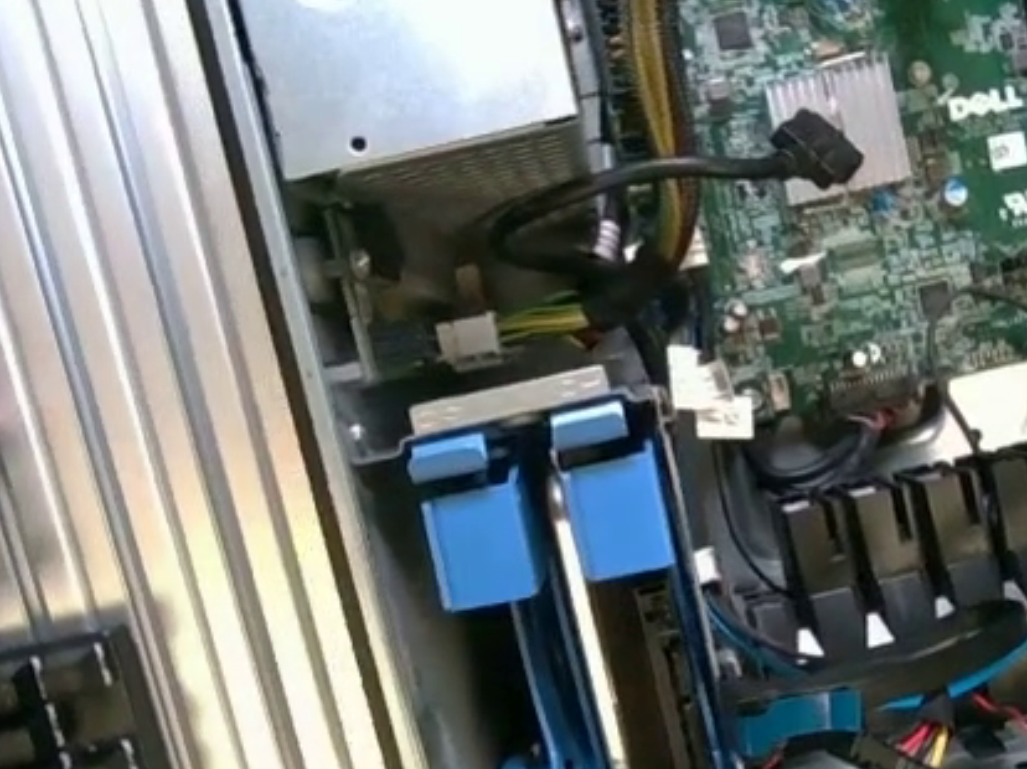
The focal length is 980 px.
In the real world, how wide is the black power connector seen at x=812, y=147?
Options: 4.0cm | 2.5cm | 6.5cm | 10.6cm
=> 2.5cm
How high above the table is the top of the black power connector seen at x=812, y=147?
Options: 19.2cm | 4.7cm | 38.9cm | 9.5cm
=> 9.5cm
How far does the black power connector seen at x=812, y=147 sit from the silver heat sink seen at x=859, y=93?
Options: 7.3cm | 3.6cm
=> 7.3cm
